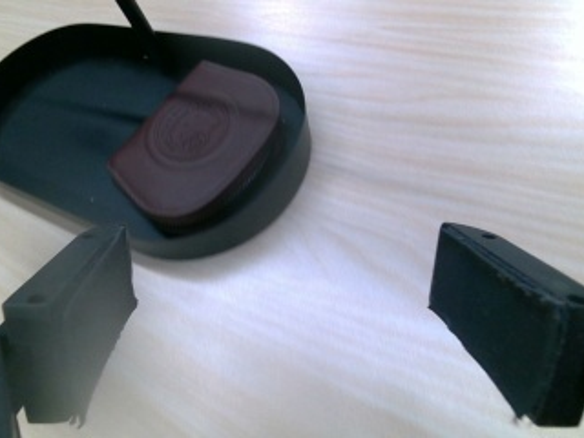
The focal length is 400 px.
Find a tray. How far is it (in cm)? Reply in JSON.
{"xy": [289, 188], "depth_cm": 22.6}
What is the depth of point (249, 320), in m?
0.209
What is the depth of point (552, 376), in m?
0.066
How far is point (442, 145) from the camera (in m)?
0.226
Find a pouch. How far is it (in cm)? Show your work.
Location: (201, 139)
Endpoints: (142, 211), (262, 81)
Size in pixels = sqrt((262 - 142)**2 + (211 - 81)**2) = 177 px
Real size ~ 10.7 cm
Depth = focal length * real size / size in pixels = 400 * 10.7 / 177 = 24.2 cm
